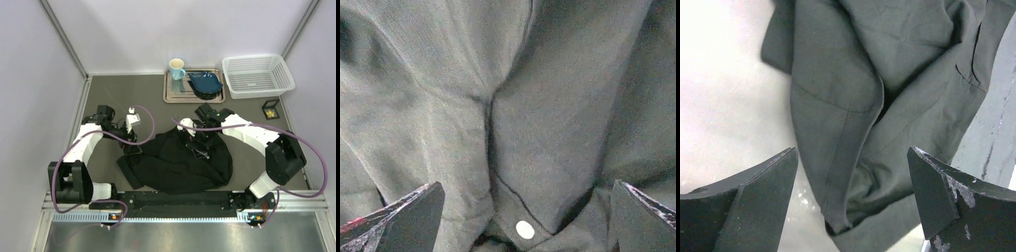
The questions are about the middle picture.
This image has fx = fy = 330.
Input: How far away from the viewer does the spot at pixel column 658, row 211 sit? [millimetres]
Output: around 101mm
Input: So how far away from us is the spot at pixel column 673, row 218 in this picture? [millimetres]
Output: around 95mm
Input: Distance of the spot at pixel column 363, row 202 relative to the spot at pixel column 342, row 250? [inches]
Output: around 8.4in
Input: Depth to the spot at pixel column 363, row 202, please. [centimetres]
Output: around 27.0cm
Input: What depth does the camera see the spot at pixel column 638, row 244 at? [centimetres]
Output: around 10.8cm
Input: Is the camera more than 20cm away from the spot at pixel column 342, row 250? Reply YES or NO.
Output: NO
